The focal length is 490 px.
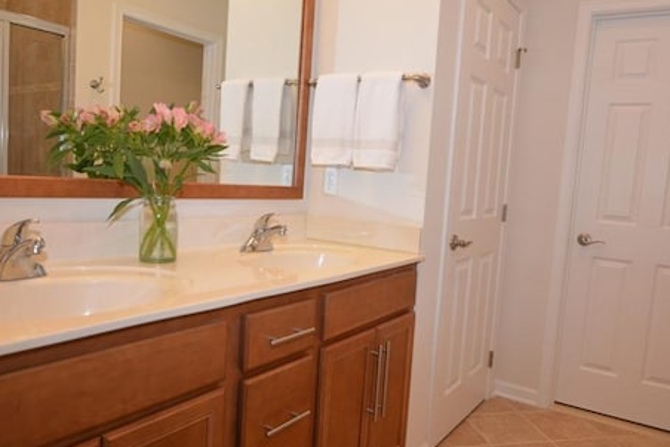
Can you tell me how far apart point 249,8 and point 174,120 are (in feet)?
2.42

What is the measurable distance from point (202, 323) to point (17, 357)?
34 centimetres

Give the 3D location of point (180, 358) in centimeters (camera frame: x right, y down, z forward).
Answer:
(-30, 27, 99)

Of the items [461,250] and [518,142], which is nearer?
[461,250]

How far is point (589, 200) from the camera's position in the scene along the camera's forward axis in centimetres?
249

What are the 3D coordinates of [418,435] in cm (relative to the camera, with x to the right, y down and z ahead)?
(34, 85, 197)

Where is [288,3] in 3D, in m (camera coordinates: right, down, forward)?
(-0.18, -0.88, 1.98)

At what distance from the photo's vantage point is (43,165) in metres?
1.30

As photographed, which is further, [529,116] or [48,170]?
[529,116]

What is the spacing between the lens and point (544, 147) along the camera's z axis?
255 cm

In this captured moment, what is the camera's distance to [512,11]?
2356 millimetres

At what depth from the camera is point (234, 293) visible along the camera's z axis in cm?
109

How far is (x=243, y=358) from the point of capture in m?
1.14

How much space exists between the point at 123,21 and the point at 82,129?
14.5 inches

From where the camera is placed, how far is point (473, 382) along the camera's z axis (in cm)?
249

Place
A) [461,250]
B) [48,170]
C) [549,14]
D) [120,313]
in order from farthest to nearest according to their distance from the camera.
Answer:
[549,14], [461,250], [48,170], [120,313]

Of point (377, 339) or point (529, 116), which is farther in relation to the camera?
point (529, 116)

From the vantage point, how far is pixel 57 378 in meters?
0.81

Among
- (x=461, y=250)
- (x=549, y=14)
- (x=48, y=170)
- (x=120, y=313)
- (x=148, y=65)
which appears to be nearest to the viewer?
(x=120, y=313)

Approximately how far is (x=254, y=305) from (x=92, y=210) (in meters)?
0.58

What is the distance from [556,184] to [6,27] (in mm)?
2359

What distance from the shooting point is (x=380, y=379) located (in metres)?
1.64

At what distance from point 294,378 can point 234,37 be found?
1.22 metres
